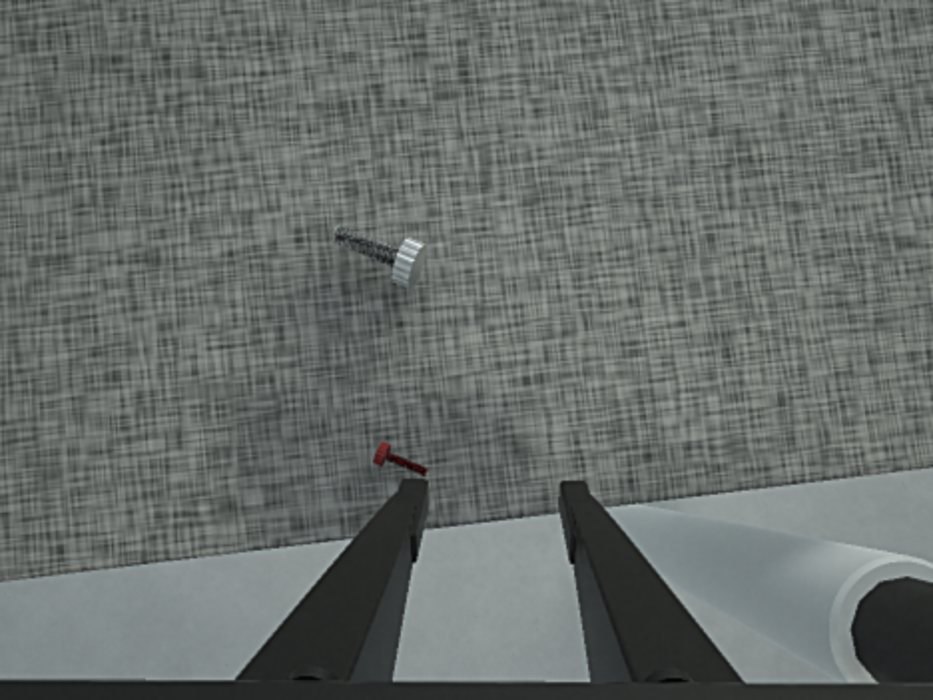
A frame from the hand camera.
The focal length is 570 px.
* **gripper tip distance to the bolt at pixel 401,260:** 0.240 meters
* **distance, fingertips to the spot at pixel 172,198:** 0.349 meters
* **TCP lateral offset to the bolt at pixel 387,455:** 0.066 meters to the left
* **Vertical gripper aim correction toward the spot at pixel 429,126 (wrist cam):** Up
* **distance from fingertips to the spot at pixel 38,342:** 0.366 meters
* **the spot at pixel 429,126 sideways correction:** 0.043 meters to the left
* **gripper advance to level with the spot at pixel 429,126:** 0.303 meters
